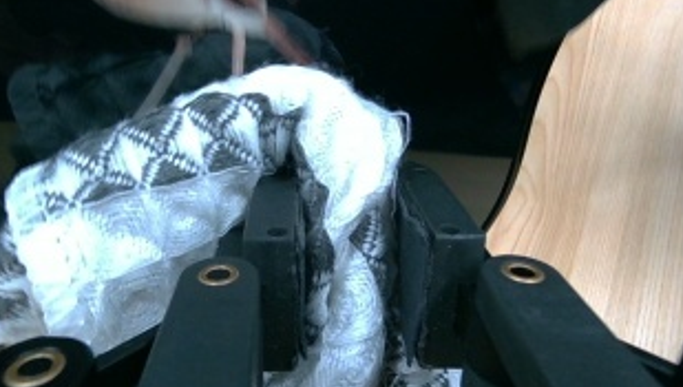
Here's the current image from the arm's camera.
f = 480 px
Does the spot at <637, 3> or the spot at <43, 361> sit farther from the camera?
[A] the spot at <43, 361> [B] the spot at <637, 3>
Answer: B
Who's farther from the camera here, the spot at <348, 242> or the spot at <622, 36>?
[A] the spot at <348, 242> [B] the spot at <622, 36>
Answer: B
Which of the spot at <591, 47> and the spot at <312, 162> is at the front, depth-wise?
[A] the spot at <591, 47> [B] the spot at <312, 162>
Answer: B
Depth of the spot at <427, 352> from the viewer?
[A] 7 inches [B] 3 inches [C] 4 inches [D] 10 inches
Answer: B
